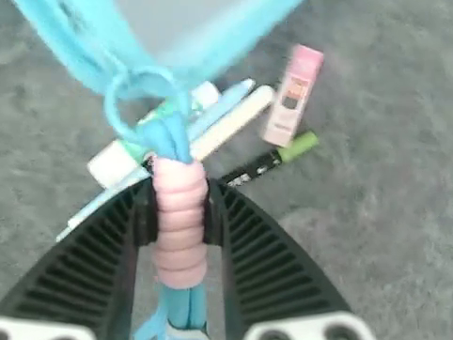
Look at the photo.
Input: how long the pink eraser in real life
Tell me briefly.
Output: The estimated length of the pink eraser is 61 mm.
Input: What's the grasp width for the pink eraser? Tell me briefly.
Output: Edge to edge, the pink eraser spans 18 mm.
